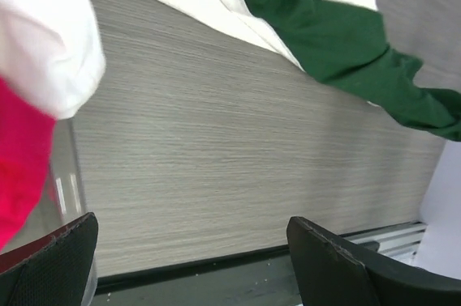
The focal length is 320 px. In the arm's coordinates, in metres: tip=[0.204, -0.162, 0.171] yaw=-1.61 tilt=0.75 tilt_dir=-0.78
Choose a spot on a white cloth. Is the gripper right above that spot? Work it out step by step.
White cloth: at (31, 35)
Where the gripper would land: (98, 151)
Error right in the image ≈ -0.049 m
Error up in the image ≈ 0.083 m
Image right, in the arm's axes = (cos(yaw), sin(yaw)) = (cos(-1.61), sin(-1.61)) = (-0.039, -0.999)
Image up, in the arm's axes = (-sin(yaw), cos(yaw)) = (0.999, -0.039)
Move = error right × image right + error up × image up = -0.049 × (-0.039, -0.999) + 0.083 × (0.999, -0.039) = (0.085, 0.046) m
Goal = tip + move = (0.204, -0.162) + (0.085, 0.046) = (0.289, -0.116) m
Length of the move = √(0.085² + 0.046²) = 0.097 m
Lined up (within 0.02 m)? 0.097 ≥ 0.02, so no
